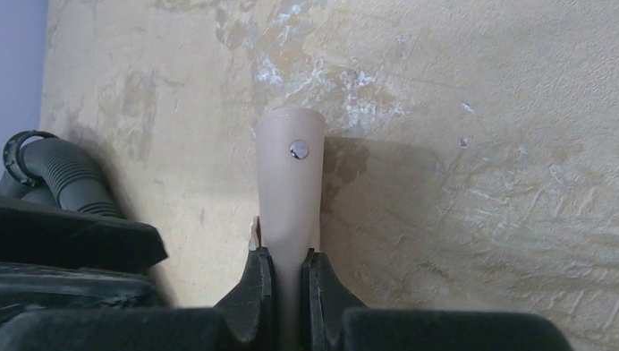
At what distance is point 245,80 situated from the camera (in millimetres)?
241

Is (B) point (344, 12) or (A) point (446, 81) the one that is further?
(B) point (344, 12)

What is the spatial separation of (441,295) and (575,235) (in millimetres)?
51

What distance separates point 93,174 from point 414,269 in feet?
1.085

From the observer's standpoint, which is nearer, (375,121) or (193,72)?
(375,121)

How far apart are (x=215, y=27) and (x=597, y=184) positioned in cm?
23.7

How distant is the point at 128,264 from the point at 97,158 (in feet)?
0.989

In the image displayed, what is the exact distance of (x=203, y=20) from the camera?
27.8 cm

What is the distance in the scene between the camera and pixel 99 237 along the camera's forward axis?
0.491 ft

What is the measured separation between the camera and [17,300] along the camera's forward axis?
0.328 ft

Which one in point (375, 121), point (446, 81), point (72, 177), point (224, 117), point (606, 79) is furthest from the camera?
point (72, 177)

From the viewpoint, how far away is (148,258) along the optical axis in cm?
15.9

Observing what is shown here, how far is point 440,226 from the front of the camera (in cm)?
15.3

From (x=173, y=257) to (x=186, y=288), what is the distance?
28 millimetres

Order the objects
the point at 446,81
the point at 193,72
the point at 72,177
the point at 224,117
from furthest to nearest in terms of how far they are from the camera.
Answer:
the point at 72,177, the point at 193,72, the point at 224,117, the point at 446,81

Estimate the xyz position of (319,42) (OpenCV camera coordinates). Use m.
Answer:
(0.005, -0.069, 0.201)

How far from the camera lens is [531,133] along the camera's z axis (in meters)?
0.134

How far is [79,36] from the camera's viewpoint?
47.3 centimetres

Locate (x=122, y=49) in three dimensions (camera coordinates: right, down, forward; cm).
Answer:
(-18.4, -12.4, 37.5)

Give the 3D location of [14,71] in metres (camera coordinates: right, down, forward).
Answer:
(-0.458, -0.162, 0.582)

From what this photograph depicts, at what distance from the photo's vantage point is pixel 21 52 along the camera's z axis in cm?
59.0

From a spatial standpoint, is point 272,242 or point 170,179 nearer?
point 272,242

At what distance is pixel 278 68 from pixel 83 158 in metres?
0.271
